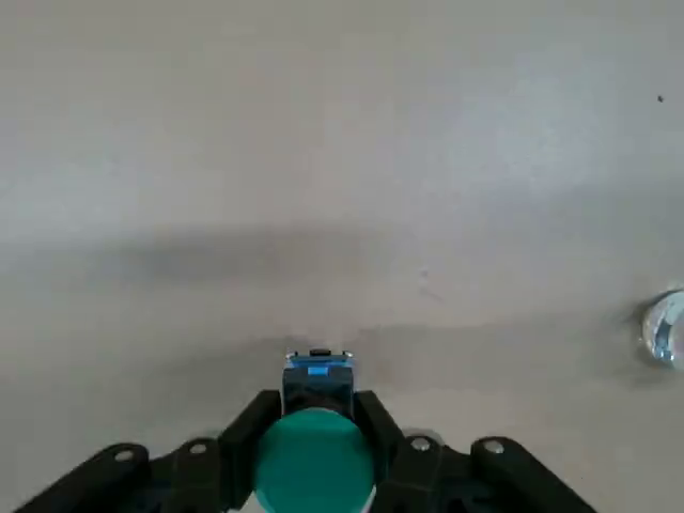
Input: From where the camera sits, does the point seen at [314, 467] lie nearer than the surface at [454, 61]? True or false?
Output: true
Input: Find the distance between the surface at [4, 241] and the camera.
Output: 23.2 cm
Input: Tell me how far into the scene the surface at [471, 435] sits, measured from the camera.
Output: 24.6 cm
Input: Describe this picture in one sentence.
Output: A black gripper at the bottom edge has a round green object and a small blue and black item between its fingers, above a plain greyish surface with a shiny, clear or silvery round object partly in view at the right.
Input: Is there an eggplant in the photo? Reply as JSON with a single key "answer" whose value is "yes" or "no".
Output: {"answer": "no"}
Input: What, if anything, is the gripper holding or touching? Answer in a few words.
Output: A round, flat-looking green object
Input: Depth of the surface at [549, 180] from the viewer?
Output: 22.7 cm
